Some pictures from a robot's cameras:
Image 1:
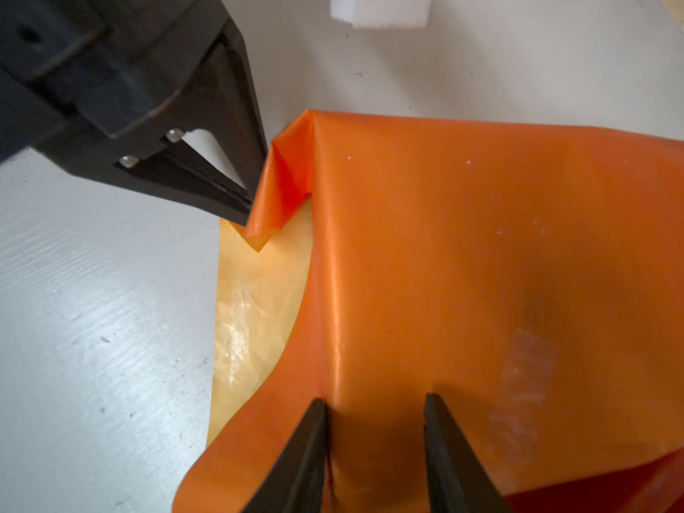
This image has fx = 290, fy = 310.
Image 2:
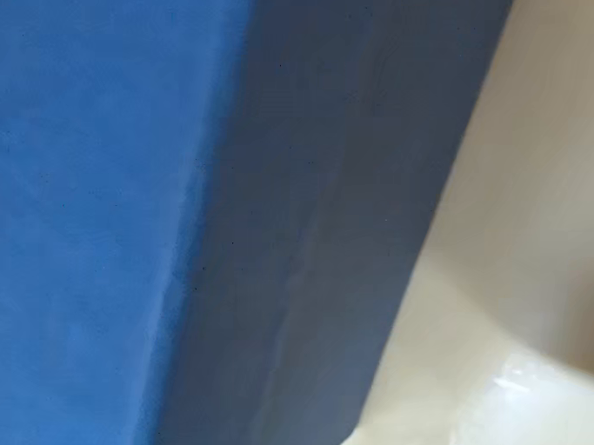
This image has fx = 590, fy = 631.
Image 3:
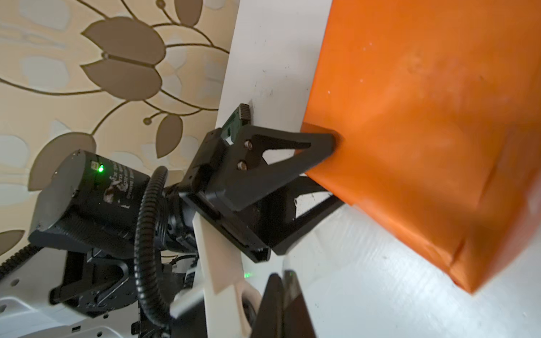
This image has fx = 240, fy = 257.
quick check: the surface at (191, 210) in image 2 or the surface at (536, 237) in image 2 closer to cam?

The surface at (191, 210) in image 2.

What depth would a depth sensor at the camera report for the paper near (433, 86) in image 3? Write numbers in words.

Eleven centimetres.

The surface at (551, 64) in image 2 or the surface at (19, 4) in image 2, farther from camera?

The surface at (551, 64) in image 2.

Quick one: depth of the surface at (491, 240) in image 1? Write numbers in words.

Ten centimetres.

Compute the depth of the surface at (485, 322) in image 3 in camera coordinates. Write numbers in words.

Fifteen centimetres.

